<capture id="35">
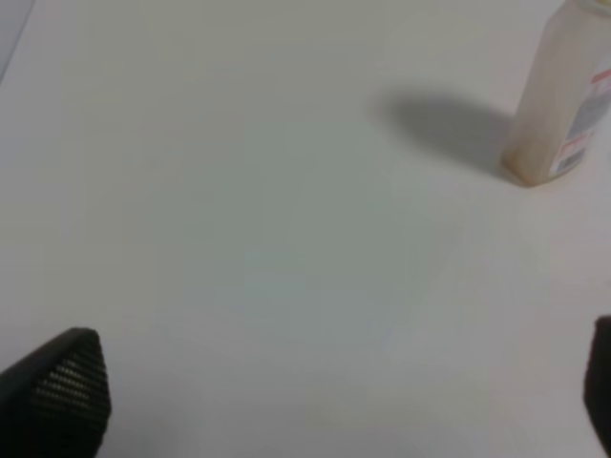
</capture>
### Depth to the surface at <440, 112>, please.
about 466 mm

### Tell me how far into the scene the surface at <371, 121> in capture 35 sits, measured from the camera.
about 454 mm

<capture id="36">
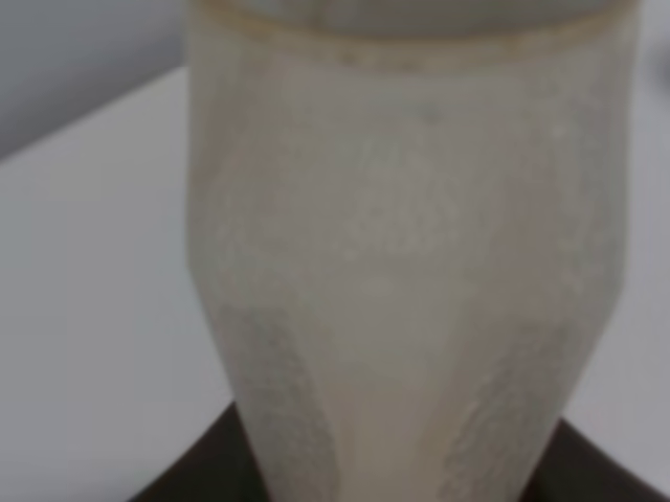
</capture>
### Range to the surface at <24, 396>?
about 175 mm

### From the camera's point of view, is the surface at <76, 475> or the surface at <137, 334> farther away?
the surface at <137, 334>

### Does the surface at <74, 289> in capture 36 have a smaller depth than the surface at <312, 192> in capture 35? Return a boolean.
true

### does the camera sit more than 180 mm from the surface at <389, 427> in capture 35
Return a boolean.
true

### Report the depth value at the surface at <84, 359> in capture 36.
about 185 mm

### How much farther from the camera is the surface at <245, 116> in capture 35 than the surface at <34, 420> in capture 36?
288 mm

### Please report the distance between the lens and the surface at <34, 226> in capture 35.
about 391 mm

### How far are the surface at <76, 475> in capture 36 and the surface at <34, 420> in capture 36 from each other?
about 23 mm

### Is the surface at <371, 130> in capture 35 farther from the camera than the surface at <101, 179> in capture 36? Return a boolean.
true

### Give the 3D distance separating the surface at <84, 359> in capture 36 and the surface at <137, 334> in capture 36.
about 16 mm

